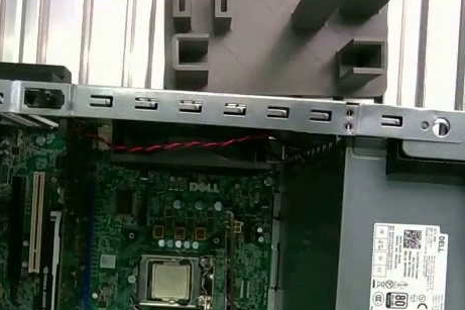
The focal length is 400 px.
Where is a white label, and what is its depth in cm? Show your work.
Position in the image: (407, 292)
Edge pixels: (370, 292), (443, 297)
Size in the image = √((443 − 370)² + (297 − 292)²) = 73 px
Real size ≈ 4.2 cm
Depth = focal length × real size / size in the image = 400 × 4.2 / 73 = 23.0 cm
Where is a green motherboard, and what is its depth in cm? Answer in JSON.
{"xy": [118, 223], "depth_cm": 35.3}
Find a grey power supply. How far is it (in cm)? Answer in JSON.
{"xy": [360, 211], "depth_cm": 21.8}
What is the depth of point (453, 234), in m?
0.220
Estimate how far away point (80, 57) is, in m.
0.363
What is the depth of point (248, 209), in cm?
35.8
